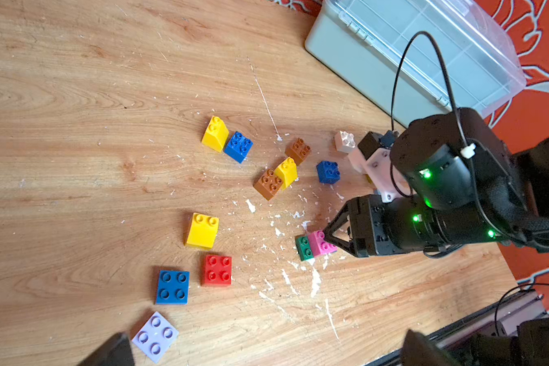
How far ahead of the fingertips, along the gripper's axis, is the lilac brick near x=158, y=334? 0.119 m.
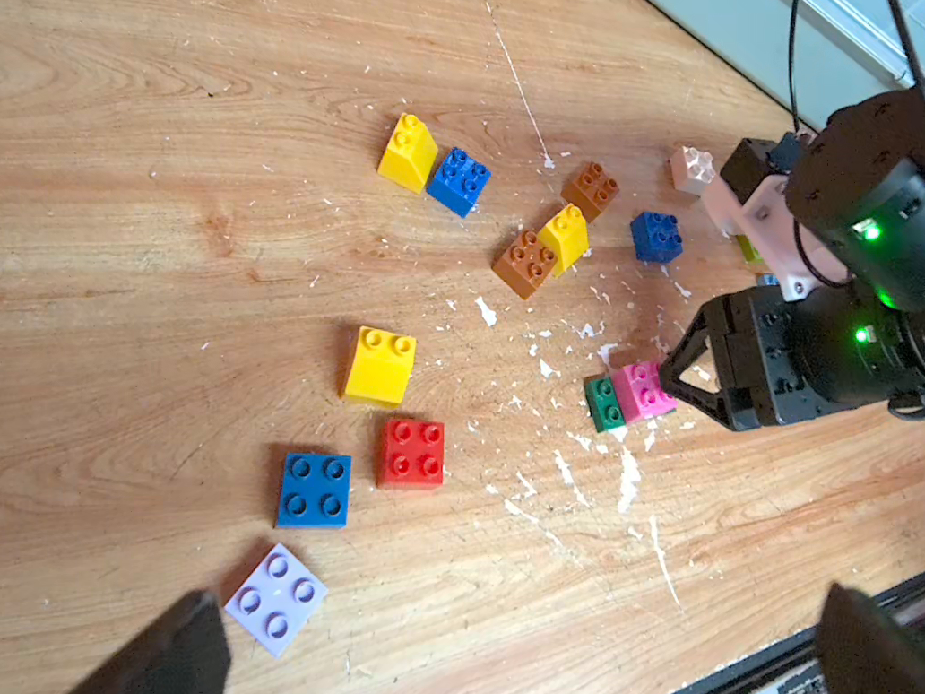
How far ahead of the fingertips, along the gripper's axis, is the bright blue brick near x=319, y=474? 0.162 m.
